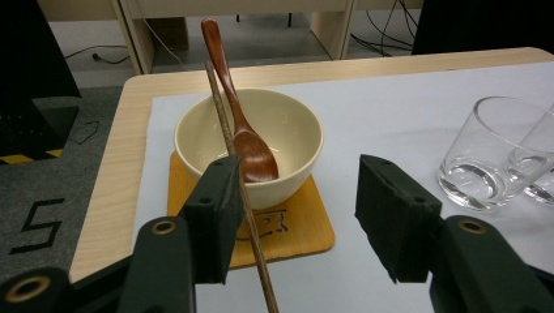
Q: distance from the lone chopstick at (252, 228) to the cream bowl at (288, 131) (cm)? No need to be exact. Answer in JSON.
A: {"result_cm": 14}
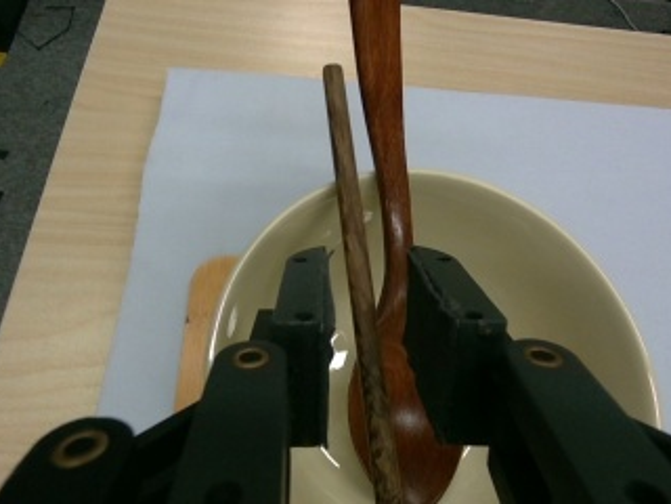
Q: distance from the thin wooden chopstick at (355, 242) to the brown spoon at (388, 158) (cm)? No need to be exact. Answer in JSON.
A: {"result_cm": 4}
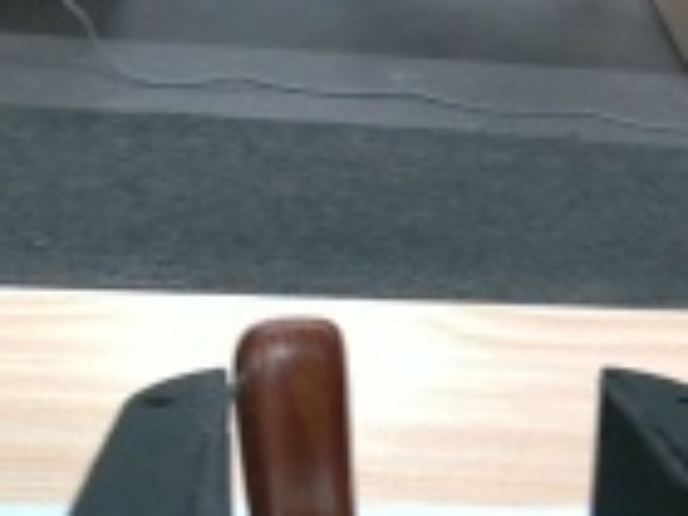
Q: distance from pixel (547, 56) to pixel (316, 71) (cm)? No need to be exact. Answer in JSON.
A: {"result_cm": 40}
